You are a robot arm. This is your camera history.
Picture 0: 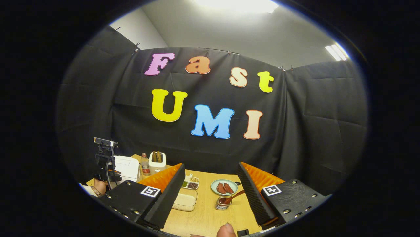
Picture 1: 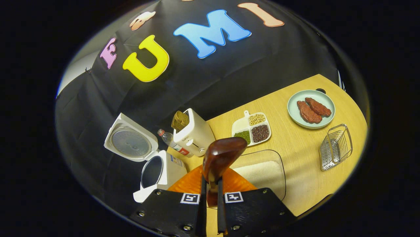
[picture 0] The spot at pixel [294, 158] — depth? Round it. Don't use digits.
sixty-five centimetres
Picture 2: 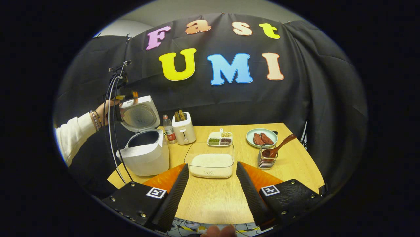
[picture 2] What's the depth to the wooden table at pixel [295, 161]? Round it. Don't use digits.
thirty-six centimetres
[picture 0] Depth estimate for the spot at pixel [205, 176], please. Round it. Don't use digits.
seventy-four centimetres
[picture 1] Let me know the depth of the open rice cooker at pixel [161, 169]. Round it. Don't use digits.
twenty-nine centimetres
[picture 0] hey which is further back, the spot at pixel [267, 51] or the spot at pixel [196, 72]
the spot at pixel [267, 51]
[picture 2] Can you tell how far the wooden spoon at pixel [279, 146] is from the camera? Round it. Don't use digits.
thirty-five centimetres
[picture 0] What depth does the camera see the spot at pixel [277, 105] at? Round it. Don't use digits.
ninety-three centimetres
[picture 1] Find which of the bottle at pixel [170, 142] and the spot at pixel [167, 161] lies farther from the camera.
the bottle at pixel [170, 142]
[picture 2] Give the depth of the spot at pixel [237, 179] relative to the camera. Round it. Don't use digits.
thirty-six centimetres
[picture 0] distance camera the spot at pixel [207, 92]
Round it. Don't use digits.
eighty-seven centimetres
